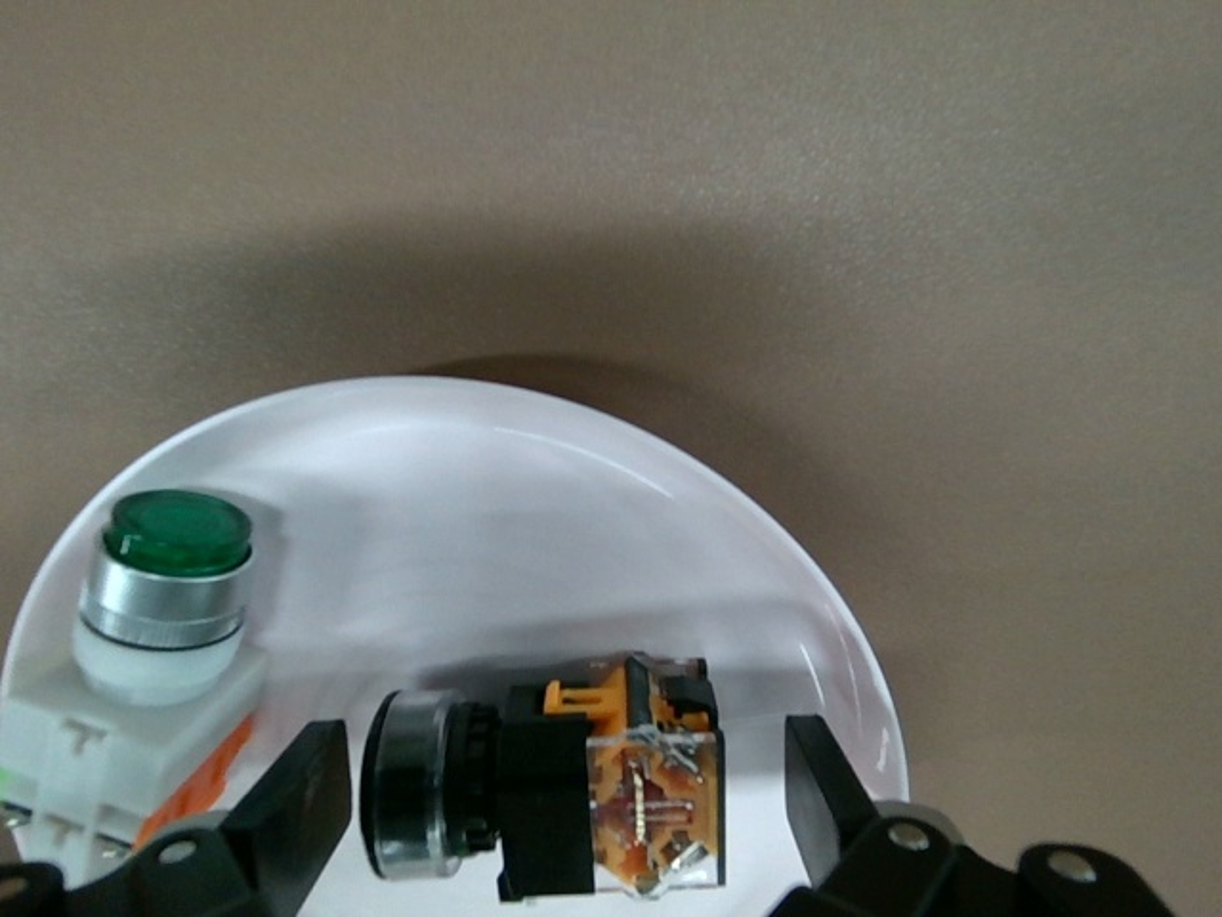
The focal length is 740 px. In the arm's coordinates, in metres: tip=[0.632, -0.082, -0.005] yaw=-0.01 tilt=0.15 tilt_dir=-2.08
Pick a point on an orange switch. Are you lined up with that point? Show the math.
Orange switch: at (556, 791)
Going straight down, the gripper lands at: (566, 730)
Gap right in the picture ≈ 0.002 m
Gap up in the picture ≈ 0.007 m, ignoring height (the point only appears below the landing spot because of the viewpoint)
Picture right, in the arm's axes = (cos(yaw), sin(yaw)) = (cos(-0.01), sin(-0.01)) = (1.000, -0.010)
Picture up, in the arm's axes = (-sin(yaw), cos(yaw)) = (0.010, 1.000)
Move = gap right × picture right + gap up × picture up = 0.002 × (1.000, -0.010) + 0.007 × (0.010, 1.000) = (0.002, 0.007) m
New position = tip + move = (0.632, -0.082) + (0.002, 0.007) = (0.634, -0.075) m
Distance to move = √(0.002² + 0.007²) = 0.007 m
Lined up (within 0.02 m)? 0.007 < 0.02, so yes
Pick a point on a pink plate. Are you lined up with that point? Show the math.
Pink plate: at (499, 518)
Going straight down, the gripper lands at: (566, 730)
Gap right in the picture ≈ -0.012 m
Gap up in the picture ≈ 0.051 m
Picture right, in the arm's axes = (cos(yaw), sin(yaw)) = (cos(-0.01), sin(-0.01)) = (1.000, -0.010)
Picture up, in the arm's axes = (-sin(yaw), cos(yaw)) = (0.010, 1.000)
Move = gap right × picture right + gap up × picture up = -0.012 × (1.000, -0.010) + 0.051 × (0.010, 1.000) = (-0.011, 0.051) m
New position = tip + move = (0.632, -0.082) + (-0.011, 0.051) = (0.621, -0.031) m
Distance to move = √((-0.011)² + 0.051²) = 0.052 m
Lined up (within 0.02 m)? 0.052 ≥ 0.02, so no
